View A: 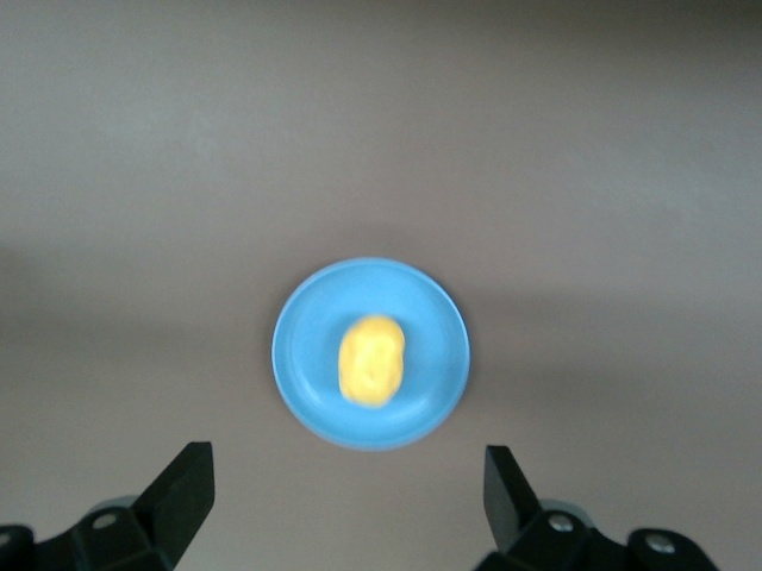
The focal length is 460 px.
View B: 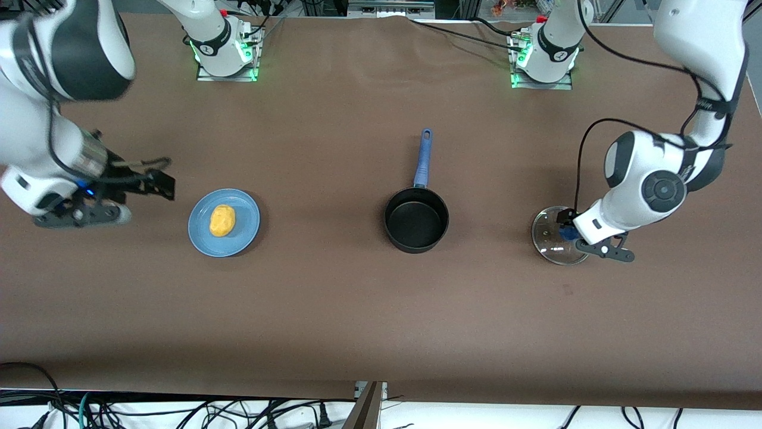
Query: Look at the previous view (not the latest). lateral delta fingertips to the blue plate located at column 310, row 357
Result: Left 2.5 inches.
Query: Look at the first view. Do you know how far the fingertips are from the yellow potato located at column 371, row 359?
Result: 10.6 inches.
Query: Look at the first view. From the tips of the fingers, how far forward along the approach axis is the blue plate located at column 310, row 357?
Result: 12.3 inches.
